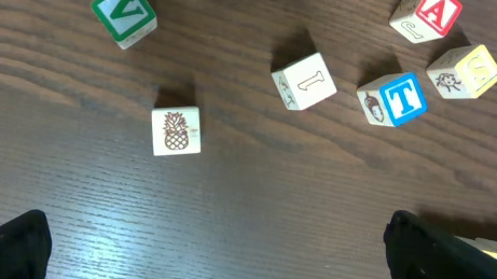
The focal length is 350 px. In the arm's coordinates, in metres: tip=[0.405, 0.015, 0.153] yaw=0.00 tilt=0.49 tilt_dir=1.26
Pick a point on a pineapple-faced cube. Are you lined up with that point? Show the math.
Pineapple-faced cube: at (175, 120)
Where the gripper would land: (176, 157)
Gap right in the picture: about -0.003 m
Gap up in the picture: about 0.028 m
Picture right, in the arm's axes = (cos(yaw), sin(yaw)) = (cos(0.00), sin(0.00)) = (1.000, 0.000)
Picture up, in the arm's axes = (-sin(yaw), cos(yaw)) = (0.000, 1.000)
Move = gap right * picture right + gap up * picture up = -0.003 * (1.000, 0.000) + 0.028 * (0.000, 1.000) = (-0.003, 0.028) m
Goal = tip + move = (0.405, 0.015) + (-0.003, 0.028) = (0.402, 0.043) m
Distance to move = sqrt((-0.003)^2 + 0.028^2) = 0.028 m
Lined up (within 0.02 m)? 0.028 >= 0.02, so no
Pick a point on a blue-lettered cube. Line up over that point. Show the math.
Blue-lettered cube: at (390, 97)
Where the gripper would land: (176, 157)
Gap right in the picture: about 0.147 m
Gap up in the picture: about 0.044 m
Picture right, in the arm's axes = (cos(yaw), sin(yaw)) = (cos(0.00), sin(0.00)) = (1.000, 0.000)
Picture up, in the arm's axes = (-sin(yaw), cos(yaw)) = (0.000, 1.000)
Move = gap right * picture right + gap up * picture up = 0.147 * (1.000, 0.000) + 0.044 * (0.000, 1.000) = (0.147, 0.044) m
Goal = tip + move = (0.405, 0.015) + (0.147, 0.044) = (0.552, 0.059) m
Distance to move = sqrt(0.147^2 + 0.044^2) = 0.153 m
Lined up already (within 0.02 m)? 0.153 >= 0.02, so no
